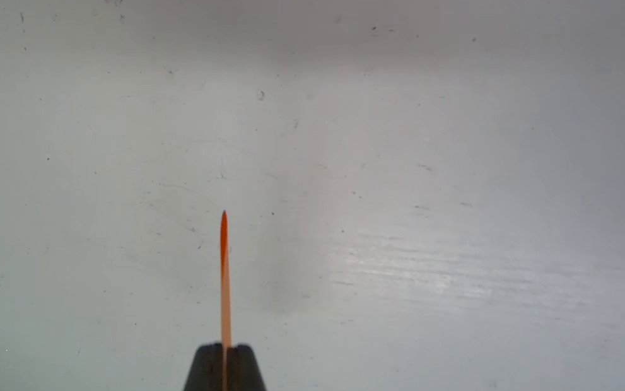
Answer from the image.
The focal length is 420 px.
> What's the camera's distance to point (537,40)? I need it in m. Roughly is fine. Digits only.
0.17
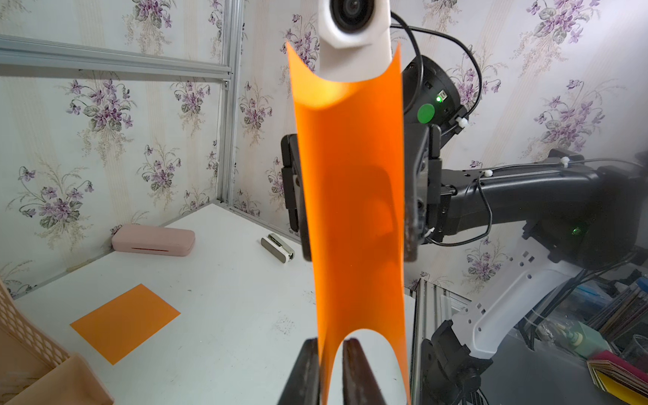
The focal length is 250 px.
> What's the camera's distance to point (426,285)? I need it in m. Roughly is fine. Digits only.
0.75
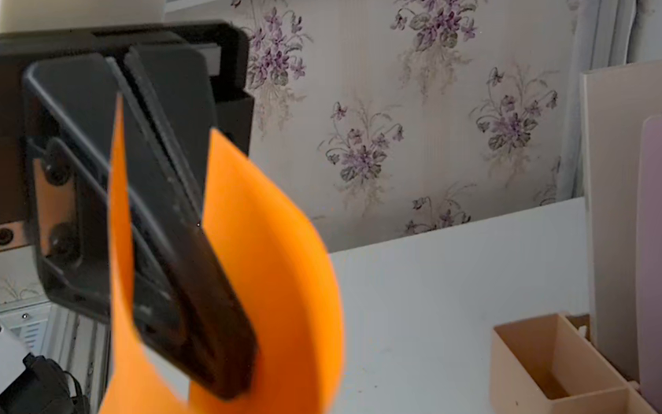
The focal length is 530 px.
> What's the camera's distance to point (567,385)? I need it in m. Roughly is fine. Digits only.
0.59
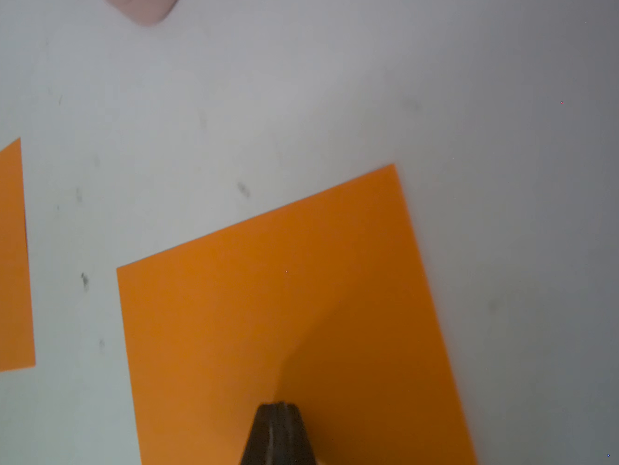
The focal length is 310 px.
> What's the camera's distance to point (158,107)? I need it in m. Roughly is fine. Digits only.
0.12
